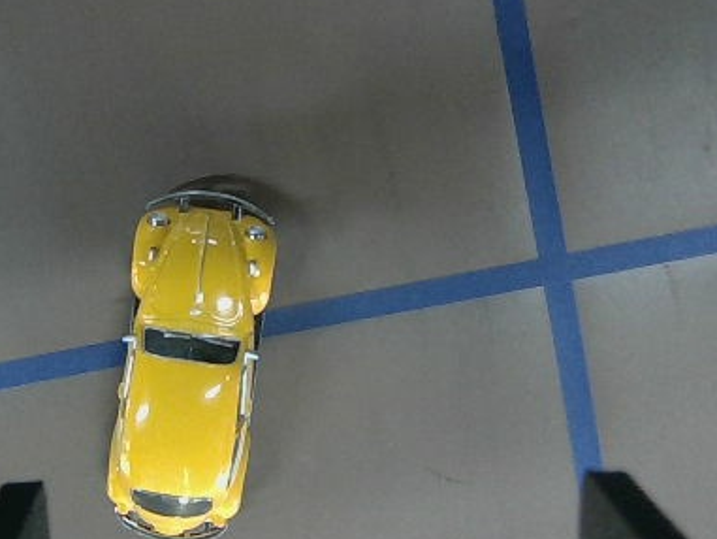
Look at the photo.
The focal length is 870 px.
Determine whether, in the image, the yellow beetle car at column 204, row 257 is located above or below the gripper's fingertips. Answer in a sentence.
The yellow beetle car at column 204, row 257 appears above the gripper's fingertips in the image.
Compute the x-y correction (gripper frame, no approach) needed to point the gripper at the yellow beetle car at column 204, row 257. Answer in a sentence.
The in-plane displacement from the gripper axis to the yellow beetle car at column 204, row 257 amounts to 0.03 metres to the left and 0.02 metres up.
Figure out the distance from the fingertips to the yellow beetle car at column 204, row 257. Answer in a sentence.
The gap between the jaw tips and the yellow beetle car at column 204, row 257 is about 0.13 metres.
